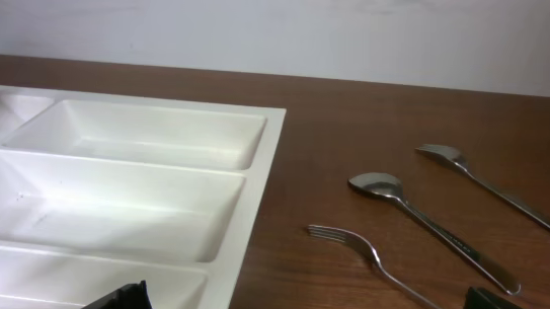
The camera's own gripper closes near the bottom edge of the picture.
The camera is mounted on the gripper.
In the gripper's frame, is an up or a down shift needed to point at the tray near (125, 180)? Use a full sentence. For pointing at the tray near (125, 180), the required vertical shift in the end effector's frame is down.
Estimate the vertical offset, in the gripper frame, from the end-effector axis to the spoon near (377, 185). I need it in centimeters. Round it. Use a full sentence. For the arm to point straight at the spoon near (377, 185), its up/down shift in gripper coordinates is 8 cm down.
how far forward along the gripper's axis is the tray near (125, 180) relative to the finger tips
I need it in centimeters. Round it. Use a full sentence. The tray near (125, 180) lies ahead of the gripper tips, along the gripper axis, by 21 cm.
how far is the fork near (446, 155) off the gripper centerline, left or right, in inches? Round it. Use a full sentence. The TCP must translate sideways to align with the fork near (446, 155), by 7 in right.
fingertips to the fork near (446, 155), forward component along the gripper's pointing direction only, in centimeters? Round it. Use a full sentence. Along the gripper's pointing direction, the fork near (446, 155) lies ahead of the fingertips by 31 cm.
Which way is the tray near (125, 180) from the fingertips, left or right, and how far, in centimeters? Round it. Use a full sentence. The lateral offset of the tray near (125, 180) from the gripper fingertips is 17 cm left.
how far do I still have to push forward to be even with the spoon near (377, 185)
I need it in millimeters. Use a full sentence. The forward offset of the spoon near (377, 185) from the gripper's fingertips along the gripper's axis is 247 mm.
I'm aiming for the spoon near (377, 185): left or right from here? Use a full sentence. Relative to the gripper, the spoon near (377, 185) is on the right.
